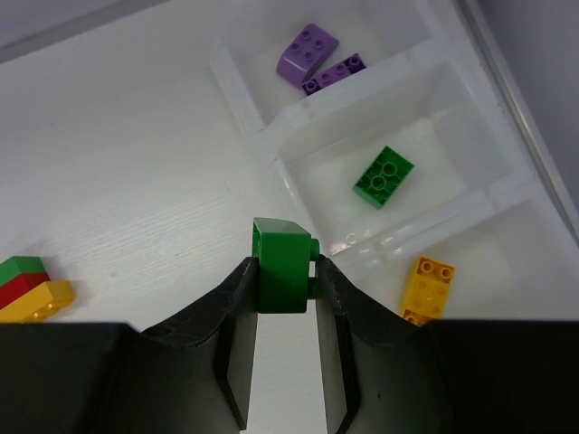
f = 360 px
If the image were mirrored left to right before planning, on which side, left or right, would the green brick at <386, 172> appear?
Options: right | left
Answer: left
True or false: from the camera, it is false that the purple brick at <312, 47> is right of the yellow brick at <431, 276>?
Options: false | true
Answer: true
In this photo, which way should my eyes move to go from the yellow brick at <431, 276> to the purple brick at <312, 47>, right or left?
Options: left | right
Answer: left
